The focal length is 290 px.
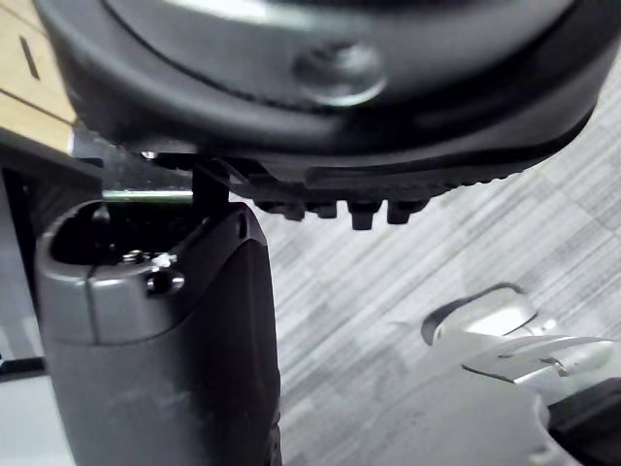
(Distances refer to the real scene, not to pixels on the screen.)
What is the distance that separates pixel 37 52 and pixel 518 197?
94.3 centimetres

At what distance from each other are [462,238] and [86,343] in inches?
23.98

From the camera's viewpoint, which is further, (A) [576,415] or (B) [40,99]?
(B) [40,99]

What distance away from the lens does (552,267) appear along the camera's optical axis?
1.721 feet

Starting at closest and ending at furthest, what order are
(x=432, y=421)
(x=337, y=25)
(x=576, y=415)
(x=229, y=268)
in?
(x=337, y=25) → (x=229, y=268) → (x=576, y=415) → (x=432, y=421)

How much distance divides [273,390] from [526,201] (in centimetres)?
61.4

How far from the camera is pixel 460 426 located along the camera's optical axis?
0.540 feet

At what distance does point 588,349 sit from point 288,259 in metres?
0.530

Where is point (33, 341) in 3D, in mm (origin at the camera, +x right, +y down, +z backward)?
(-786, 289, -816)

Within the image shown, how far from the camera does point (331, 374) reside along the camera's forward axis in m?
0.625

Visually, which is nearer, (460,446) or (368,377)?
(460,446)

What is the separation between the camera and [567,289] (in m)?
0.517

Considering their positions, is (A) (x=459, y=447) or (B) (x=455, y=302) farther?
(B) (x=455, y=302)

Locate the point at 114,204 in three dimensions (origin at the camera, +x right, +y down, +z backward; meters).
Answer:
(-0.041, -0.007, -0.061)

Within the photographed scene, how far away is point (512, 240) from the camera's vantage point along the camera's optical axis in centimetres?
54.3

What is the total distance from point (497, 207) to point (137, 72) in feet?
2.052

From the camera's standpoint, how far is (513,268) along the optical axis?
542 mm

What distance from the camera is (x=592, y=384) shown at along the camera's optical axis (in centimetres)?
15.5

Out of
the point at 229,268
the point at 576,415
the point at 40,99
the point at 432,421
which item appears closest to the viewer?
the point at 229,268

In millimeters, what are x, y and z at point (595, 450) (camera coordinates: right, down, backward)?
(115, 87, -117)

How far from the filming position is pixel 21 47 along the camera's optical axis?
519 mm

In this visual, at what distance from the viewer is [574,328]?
1.684 ft

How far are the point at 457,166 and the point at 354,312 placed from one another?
575mm
